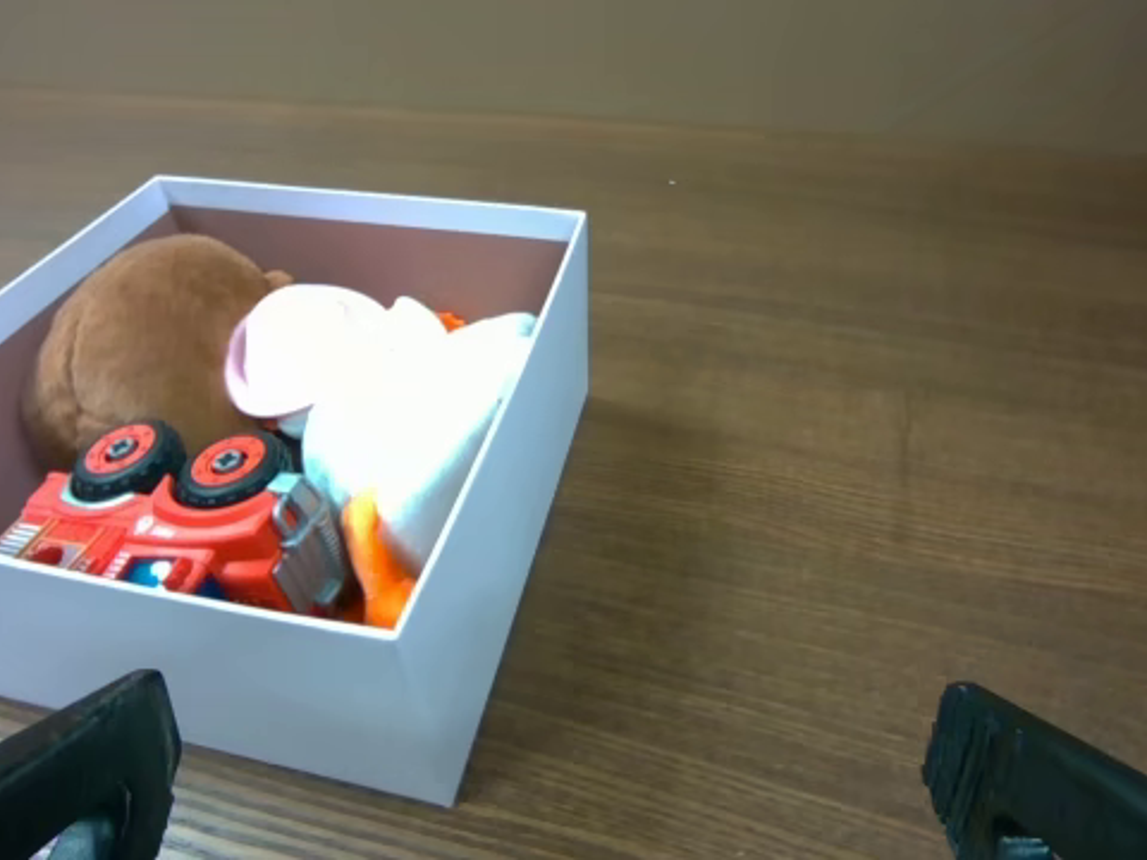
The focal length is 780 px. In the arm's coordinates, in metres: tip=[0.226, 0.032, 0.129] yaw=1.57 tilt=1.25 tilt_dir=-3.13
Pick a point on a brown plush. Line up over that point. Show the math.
Brown plush: pixel (130, 359)
Where the gripper would land: below the picture
Offset right in the picture ≈ -0.152 m
Offset up in the picture ≈ 0.162 m
Picture right, in the arm's axes = (cos(yaw), sin(yaw)) = (cos(1.57), sin(1.57)) = (0.001, 1.000)
Picture up, in the arm's axes = (-sin(yaw), cos(yaw)) = (-1.000, 0.001)
Move = offset right × picture right + offset up × picture up = -0.152 × (0.001, 1.000) + 0.162 × (-1.000, 0.001) = (-0.162, -0.152) m
Goal = tip + move = (0.226, 0.032) + (-0.162, -0.152) = (0.064, -0.120) m
Length of the move = √((-0.162)² + (-0.152)²) = 0.222 m
Lined up before the move (within 0.02 m)? 0.222 ≥ 0.02, so no
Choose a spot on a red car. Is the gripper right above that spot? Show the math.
Red car: pixel (216, 526)
Where the gripper would land: below the picture
Offset right in the picture ≈ -0.101 m
Offset up in the picture ≈ 0.094 m
Picture right, in the arm's axes = (cos(yaw), sin(yaw)) = (cos(1.57), sin(1.57)) = (0.001, 1.000)
Picture up, in the arm's axes = (-sin(yaw), cos(yaw)) = (-1.000, 0.001)
Move = offset right × picture right + offset up × picture up = -0.101 × (0.001, 1.000) + 0.094 × (-1.000, 0.001) = (-0.094, -0.101) m
Goal = tip + move = (0.226, 0.032) + (-0.094, -0.101) = (0.132, -0.069) m
Length of the move = √((-0.094)² + (-0.101)²) = 0.138 m
Lined up (within 0.02 m)? 0.138 ≥ 0.02, so no
